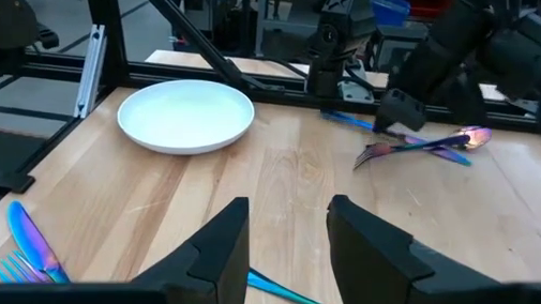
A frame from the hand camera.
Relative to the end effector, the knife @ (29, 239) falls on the left.
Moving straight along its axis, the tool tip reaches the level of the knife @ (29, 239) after 18.7 centimetres.
